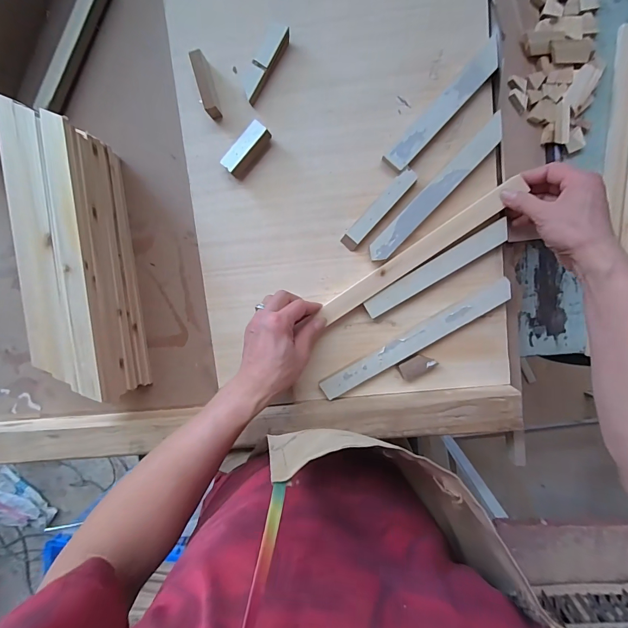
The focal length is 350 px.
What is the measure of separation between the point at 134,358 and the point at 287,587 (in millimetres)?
406

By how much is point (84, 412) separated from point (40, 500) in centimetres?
137.7

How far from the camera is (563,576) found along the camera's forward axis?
25.83 inches

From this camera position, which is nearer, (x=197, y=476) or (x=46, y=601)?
(x=46, y=601)

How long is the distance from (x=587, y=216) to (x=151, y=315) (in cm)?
58.1

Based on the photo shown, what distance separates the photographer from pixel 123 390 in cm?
49.3

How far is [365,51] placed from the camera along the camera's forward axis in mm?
469

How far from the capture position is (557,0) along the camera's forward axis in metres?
0.469

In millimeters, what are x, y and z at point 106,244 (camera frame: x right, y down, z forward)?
(-279, -94, 469)

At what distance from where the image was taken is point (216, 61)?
1.574 feet

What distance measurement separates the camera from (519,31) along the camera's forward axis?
46.0cm

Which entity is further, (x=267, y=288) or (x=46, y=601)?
(x=267, y=288)

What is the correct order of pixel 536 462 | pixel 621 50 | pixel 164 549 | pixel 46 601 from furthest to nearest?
pixel 536 462
pixel 621 50
pixel 164 549
pixel 46 601

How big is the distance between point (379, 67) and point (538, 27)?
225 millimetres

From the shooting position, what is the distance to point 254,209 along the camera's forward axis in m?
0.504

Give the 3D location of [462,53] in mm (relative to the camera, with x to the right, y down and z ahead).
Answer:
(191, -334, 447)

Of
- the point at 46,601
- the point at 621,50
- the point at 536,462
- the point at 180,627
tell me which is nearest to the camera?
the point at 180,627

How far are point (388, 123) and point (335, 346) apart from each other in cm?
31.6

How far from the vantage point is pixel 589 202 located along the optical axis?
0.375 meters

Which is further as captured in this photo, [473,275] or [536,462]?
[536,462]

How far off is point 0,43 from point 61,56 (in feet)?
0.238

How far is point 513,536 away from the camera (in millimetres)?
653

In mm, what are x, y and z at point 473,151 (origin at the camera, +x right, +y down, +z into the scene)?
(208, -213, 456)
